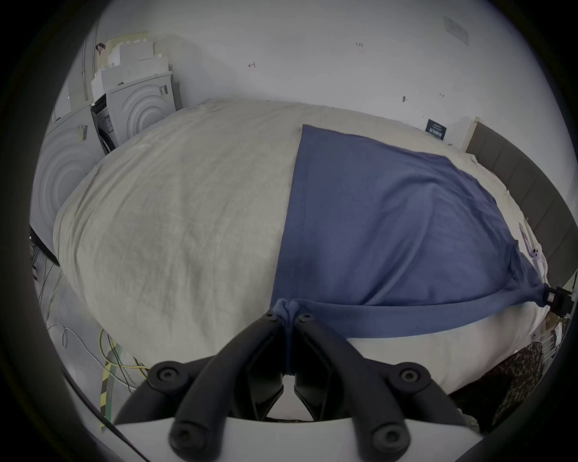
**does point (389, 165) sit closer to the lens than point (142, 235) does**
No

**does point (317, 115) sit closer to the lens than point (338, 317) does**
No

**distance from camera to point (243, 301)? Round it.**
5 inches

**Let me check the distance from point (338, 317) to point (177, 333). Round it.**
5 inches

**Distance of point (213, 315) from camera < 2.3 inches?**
No

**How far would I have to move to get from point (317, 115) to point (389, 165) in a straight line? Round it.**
16 inches

